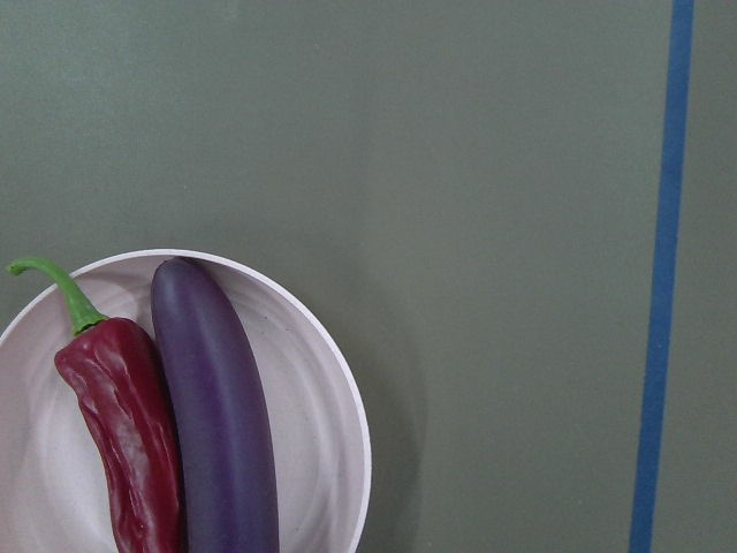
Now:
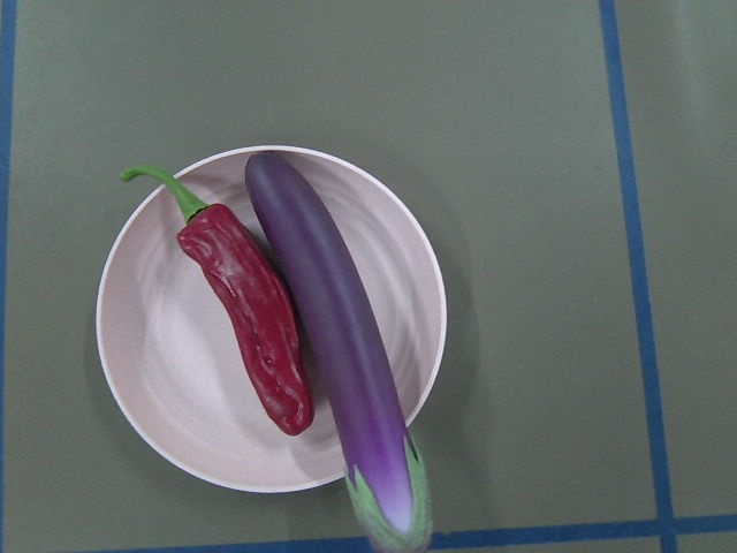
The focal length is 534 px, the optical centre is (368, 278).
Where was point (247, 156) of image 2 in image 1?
[159, 260]
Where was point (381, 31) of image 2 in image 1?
[364, 104]
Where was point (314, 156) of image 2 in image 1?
[241, 271]
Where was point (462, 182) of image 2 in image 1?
[434, 316]
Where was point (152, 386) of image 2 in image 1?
[24, 510]
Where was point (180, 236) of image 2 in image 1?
[57, 357]
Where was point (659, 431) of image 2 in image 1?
out of view
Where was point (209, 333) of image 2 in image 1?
[99, 456]
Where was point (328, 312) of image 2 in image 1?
[212, 489]
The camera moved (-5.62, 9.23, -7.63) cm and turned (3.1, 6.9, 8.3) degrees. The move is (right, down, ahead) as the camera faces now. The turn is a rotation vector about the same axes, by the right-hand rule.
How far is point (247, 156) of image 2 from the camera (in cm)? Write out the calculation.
Match in image 1: (159, 260)
Lens distortion: small
Corrected for the turn = (159, 260) rotated by (-3.1, -6.9, -8.3) degrees = (82, 326)
Shift in y = 326 − 156 = 170 px
Pixels from centre = 326 − 278 = 48 px
Depth = (focal length × move down − pixels from centre × move ahead) / shift = (534 × 9.23 − 48 × (-7.63)) / 170 = (4928.82 − (-366.24)) / 170 = 5295.06 / 170 = 31.1 cm
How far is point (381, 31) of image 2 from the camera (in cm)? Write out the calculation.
Match in image 1: (364, 104)
Lens distortion: small
Corrected for the turn = (364, 104) rotated by (-3.1, -6.9, -8.3) degrees = (277, 141)
Shift in y = 141 − 31 = 110 px
Pixels from centre = 141 − 278 = -137 px
Depth = (focal length × move down − pixels from centre × move ahead) / shift = (534 × 9.23 − (-137) × (-7.63)) / 110 = (4928.82 − 1045.31) / 110 = 3883.51 / 110 = 35.3 cm
